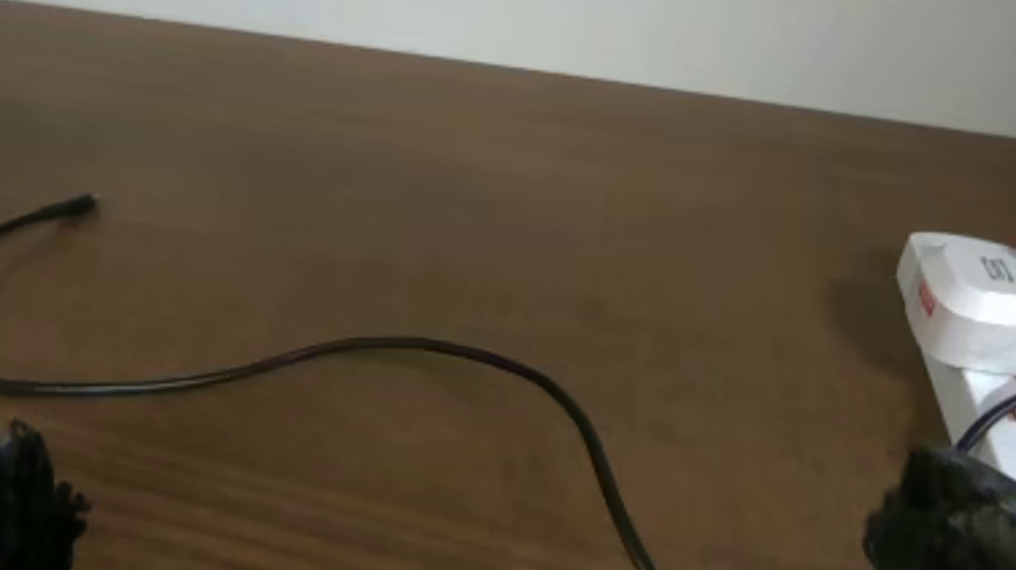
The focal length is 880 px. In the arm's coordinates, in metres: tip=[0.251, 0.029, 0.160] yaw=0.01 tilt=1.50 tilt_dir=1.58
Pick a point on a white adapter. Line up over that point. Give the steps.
White adapter: at (1009, 322)
Where the gripper would land: below the image
Error right in the image ~ 0.203 m
Error up in the image ~ 0.193 m
Image right, in the arm's axes = (cos(yaw), sin(yaw)) = (cos(0.01), sin(0.01)) = (1.000, 0.010)
Image up, in the arm's axes = (-sin(yaw), cos(yaw)) = (-0.010, 1.000)
Move = error right * image right + error up * image up = 0.203 * (1.000, 0.010) + 0.193 * (-0.010, 1.000) = (0.201, 0.195) m
New position = tip + move = (0.251, 0.029) + (0.201, 0.195) = (0.452, 0.224) m
Distance to move = sqrt(0.201**2 + 0.195**2) = 0.280 m
Already lined up (within 0.02 m)? 0.280 >= 0.02, so no
